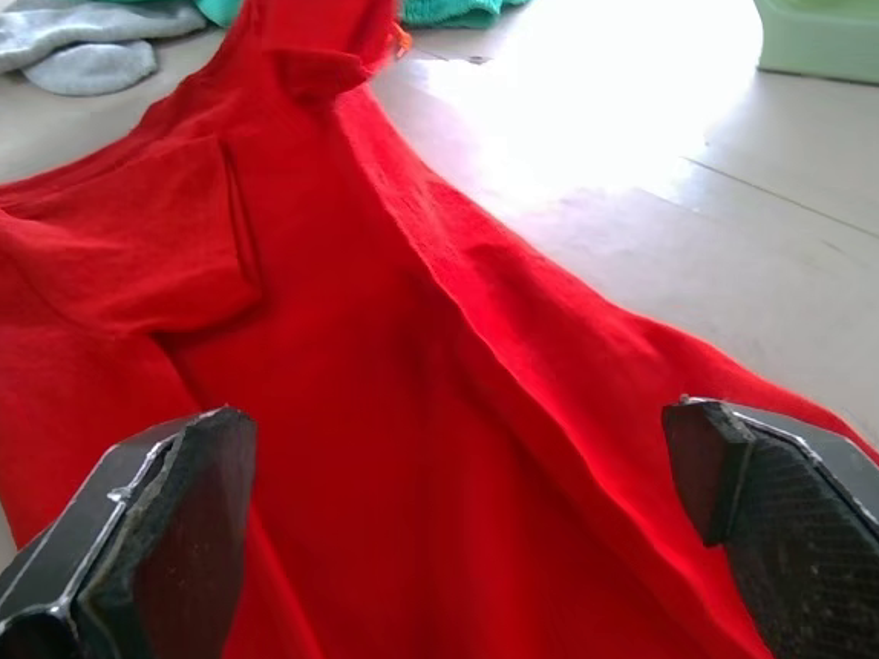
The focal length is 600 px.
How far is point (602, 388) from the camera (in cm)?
15.2
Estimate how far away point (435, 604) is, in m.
0.13
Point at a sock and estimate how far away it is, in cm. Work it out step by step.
Location: (88, 69)
Endpoints: (27, 78), (155, 60)
Apparent size = sqrt((155 - 27)^2 + (78 - 60)^2) = 129 px
Actual size ≈ 7.7 cm
Depth = focal length * actual size / apparent size = 600 * 7.7 / 129 = 35.8 cm
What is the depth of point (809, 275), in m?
0.21
